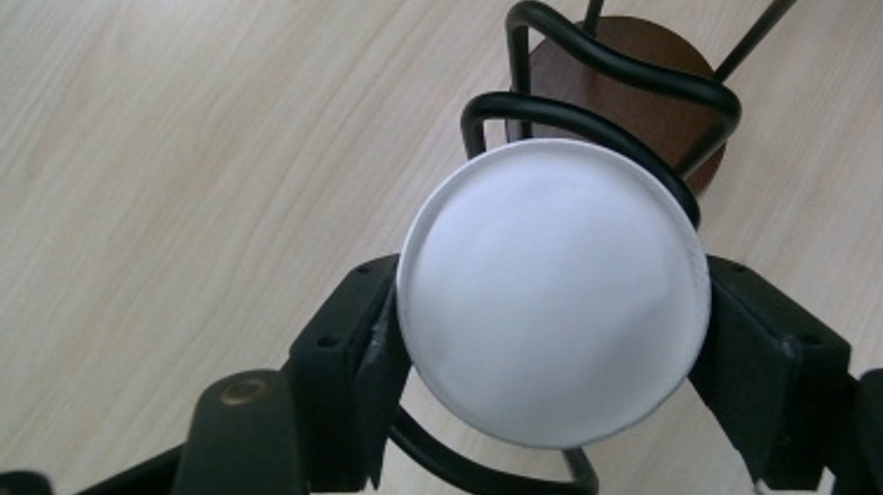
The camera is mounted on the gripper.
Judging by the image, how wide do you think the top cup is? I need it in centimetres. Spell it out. Five centimetres.
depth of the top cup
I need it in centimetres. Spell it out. Eight centimetres.
